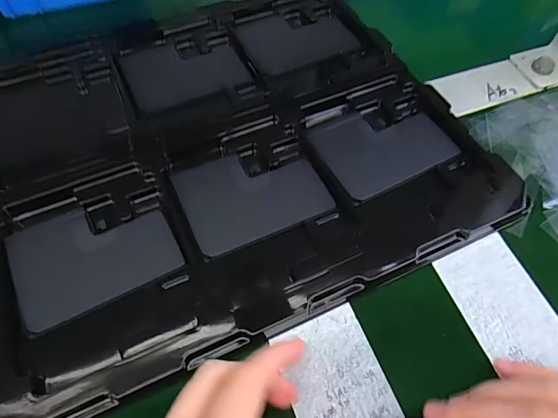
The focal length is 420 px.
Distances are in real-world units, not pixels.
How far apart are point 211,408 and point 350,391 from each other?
0.087 meters

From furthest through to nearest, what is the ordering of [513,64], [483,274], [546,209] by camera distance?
[513,64] > [546,209] > [483,274]

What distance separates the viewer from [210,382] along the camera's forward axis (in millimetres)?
177

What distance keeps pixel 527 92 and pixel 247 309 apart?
0.924 ft

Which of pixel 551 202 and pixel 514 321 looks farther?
pixel 551 202

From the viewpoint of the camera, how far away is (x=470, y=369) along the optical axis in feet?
0.742

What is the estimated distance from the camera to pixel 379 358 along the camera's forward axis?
0.230 m

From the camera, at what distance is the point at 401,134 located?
0.304m

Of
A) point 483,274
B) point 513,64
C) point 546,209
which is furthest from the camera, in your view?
point 513,64

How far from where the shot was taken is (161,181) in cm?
27.5

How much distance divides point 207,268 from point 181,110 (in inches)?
5.10

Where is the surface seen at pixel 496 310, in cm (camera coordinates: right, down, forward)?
(12.6, 5.9, 24.5)

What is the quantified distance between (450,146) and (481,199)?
4.4cm

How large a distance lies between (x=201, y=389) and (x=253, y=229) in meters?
0.110

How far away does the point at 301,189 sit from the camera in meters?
0.278

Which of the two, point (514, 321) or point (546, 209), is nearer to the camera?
point (514, 321)

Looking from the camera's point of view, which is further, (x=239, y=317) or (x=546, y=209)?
(x=546, y=209)

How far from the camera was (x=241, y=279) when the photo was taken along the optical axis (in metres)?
0.247

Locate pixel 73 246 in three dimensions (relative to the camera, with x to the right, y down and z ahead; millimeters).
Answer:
(-124, 23, 253)

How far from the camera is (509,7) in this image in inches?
22.35

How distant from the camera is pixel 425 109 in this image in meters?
0.316

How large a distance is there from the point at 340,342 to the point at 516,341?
9.9cm

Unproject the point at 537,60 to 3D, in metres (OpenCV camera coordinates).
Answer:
(0.213, -0.123, 0.353)
